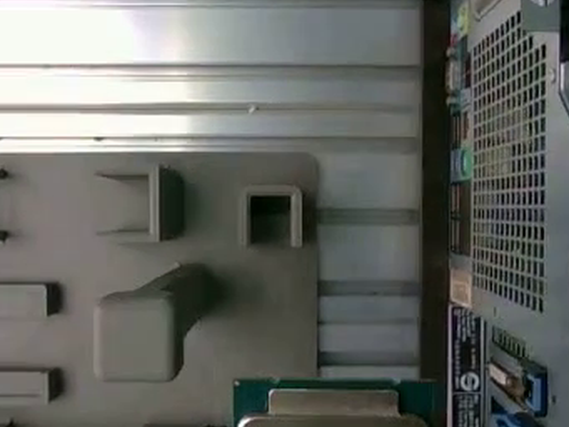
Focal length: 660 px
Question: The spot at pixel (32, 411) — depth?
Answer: 14.2 in

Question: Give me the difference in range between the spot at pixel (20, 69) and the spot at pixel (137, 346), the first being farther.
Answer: 5.8 in

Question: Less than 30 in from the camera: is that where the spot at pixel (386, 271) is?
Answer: Yep

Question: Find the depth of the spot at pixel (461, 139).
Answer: 12.8 in

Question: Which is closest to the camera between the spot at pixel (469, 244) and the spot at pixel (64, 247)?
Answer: The spot at pixel (469, 244)

